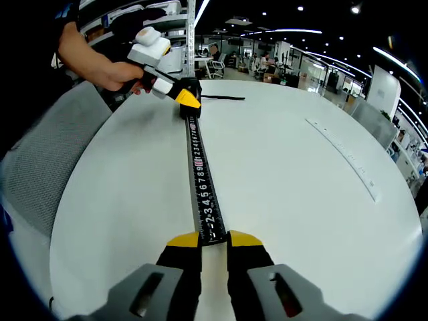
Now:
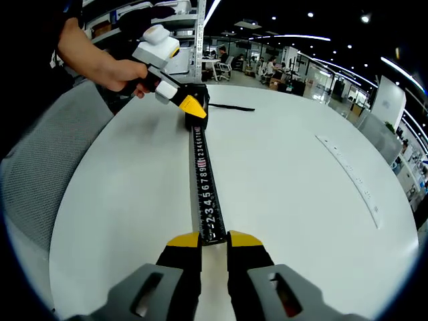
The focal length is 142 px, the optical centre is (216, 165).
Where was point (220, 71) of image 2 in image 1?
[213, 69]
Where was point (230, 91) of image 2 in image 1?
[223, 85]
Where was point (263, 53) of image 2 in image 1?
[256, 49]
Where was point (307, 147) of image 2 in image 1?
[299, 131]
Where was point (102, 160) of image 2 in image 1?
[103, 152]
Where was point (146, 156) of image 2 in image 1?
[145, 144]
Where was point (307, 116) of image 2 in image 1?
[300, 104]
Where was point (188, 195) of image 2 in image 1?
[185, 174]
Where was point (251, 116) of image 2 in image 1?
[244, 106]
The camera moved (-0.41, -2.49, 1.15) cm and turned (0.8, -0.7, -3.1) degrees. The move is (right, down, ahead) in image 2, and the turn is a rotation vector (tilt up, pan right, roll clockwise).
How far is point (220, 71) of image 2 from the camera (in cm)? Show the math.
In image 1: (213, 69)
Lens distortion: too large to triangulate
Depth by eye ≈ 389.7 cm
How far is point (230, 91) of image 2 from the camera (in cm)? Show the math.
In image 1: (223, 85)
Lens distortion: too large to triangulate
Depth by eye ≈ 51.2 cm
